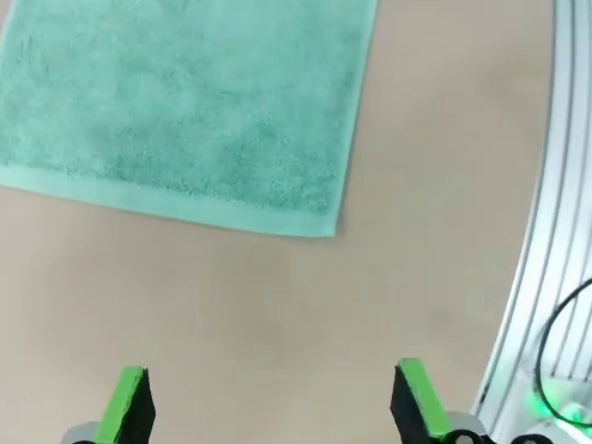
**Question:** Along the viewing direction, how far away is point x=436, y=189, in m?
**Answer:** Estimated at 0.316m.

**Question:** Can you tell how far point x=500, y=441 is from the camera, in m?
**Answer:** About 0.455m.

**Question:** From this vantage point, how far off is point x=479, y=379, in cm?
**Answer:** I'd say 31.8cm.

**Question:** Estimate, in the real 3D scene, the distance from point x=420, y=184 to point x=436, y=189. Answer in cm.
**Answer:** They're about 1.4cm apart.

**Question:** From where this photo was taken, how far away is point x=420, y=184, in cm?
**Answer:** Estimated at 31.7cm.

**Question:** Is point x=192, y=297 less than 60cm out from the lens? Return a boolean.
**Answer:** True

